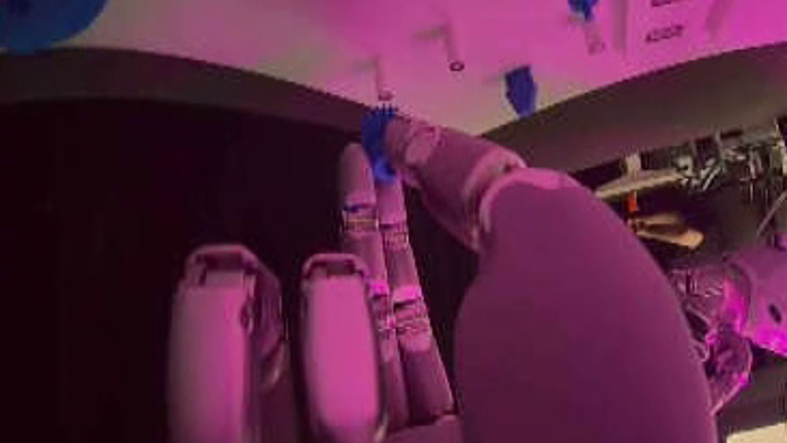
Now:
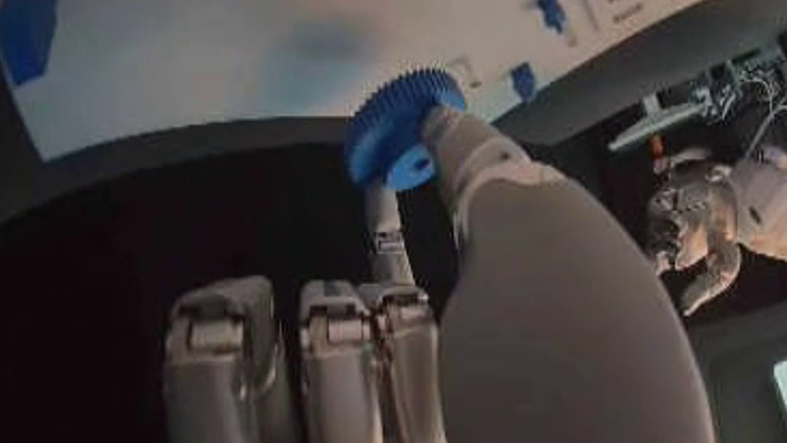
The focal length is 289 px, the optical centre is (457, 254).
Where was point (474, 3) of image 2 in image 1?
out of view
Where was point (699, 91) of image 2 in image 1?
[682, 159]
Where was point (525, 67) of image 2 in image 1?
[524, 72]
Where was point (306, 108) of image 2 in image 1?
[218, 49]
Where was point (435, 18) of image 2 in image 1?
out of view
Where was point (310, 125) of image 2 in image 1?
[231, 80]
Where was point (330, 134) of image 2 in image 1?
[259, 100]
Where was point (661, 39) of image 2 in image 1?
[679, 86]
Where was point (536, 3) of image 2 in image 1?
out of view
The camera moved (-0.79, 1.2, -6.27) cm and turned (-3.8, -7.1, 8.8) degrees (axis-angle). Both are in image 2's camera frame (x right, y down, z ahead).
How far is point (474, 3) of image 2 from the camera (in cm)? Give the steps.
Match in image 1: out of view, so can't triangulate
Depth by eye: about 13.6 cm
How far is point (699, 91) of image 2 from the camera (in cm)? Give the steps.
Match in image 1: (682, 159)
Lens distortion: too large to triangulate
Depth by eye: about 110.7 cm
